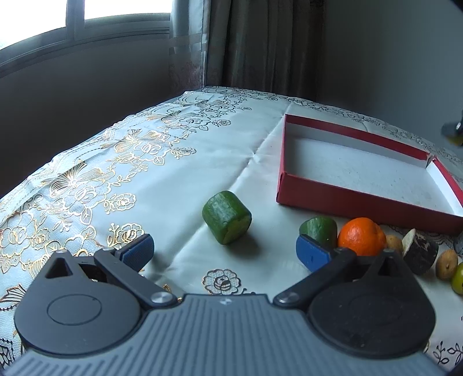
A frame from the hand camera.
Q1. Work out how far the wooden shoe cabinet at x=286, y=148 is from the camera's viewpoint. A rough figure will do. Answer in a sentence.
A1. This photo doesn't show any wooden shoe cabinet.

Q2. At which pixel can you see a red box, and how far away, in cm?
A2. x=341, y=202, 18 cm

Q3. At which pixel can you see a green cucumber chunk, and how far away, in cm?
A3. x=226, y=217, 15 cm

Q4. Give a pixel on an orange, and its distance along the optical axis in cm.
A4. x=362, y=236, 13 cm

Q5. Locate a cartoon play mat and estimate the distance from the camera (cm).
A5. I can't spot any cartoon play mat.

